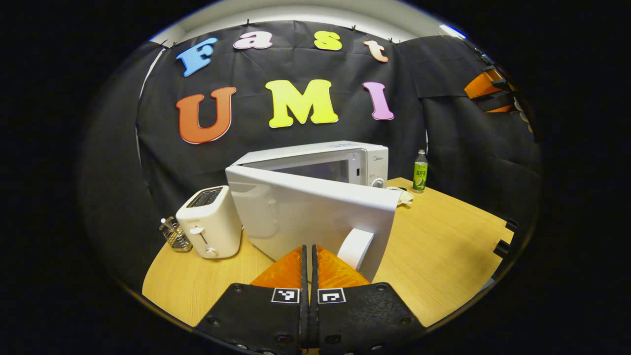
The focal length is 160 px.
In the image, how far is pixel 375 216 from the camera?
11.7 cm

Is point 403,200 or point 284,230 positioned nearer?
point 284,230

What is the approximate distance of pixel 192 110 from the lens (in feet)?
1.528

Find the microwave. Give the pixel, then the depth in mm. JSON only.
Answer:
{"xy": [340, 163], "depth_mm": 404}

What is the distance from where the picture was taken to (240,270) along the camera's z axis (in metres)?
0.270

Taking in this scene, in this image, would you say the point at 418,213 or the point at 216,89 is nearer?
the point at 418,213

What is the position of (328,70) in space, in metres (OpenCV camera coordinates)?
(0.074, -0.649, 0.634)

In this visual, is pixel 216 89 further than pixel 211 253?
Yes

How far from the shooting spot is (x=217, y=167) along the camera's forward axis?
568 mm

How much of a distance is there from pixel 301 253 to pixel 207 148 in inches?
25.21

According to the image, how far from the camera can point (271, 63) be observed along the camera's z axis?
54.0 cm

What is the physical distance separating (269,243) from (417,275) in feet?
1.011

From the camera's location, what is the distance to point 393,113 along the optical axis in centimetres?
77.3

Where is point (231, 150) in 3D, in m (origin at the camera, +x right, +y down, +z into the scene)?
(-0.342, -0.141, 0.580)

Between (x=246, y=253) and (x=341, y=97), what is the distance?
2.714 ft

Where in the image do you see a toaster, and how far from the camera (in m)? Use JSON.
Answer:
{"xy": [211, 229], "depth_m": 0.267}

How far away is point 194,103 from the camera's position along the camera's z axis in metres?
0.462

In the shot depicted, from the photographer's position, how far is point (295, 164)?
33.6 cm

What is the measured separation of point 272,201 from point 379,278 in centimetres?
26.1
